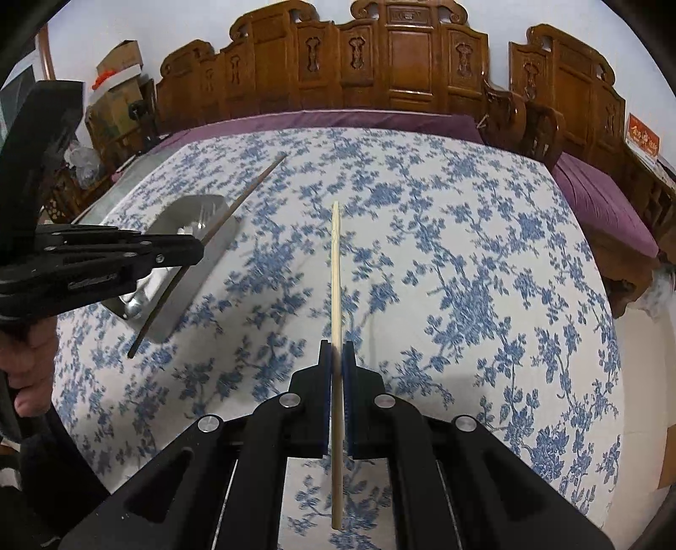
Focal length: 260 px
1. If I drew a straight line from point (312,111) to the tray seen at (220,239), how long would it be (cm)?
103.7 cm
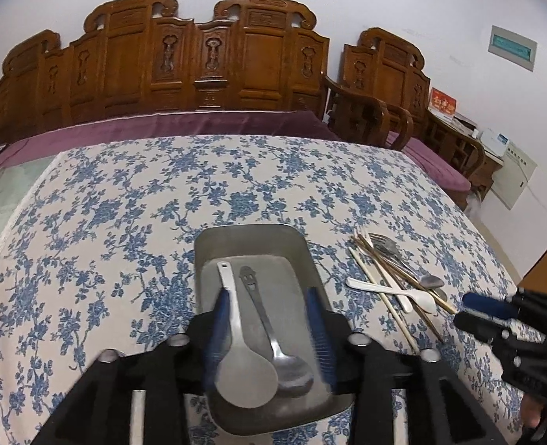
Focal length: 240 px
2. If I drew a straight line from the floral tablecloth seen at (112,222) to the white spoon seen at (238,356), how long would it be (cm)?
27.1 cm
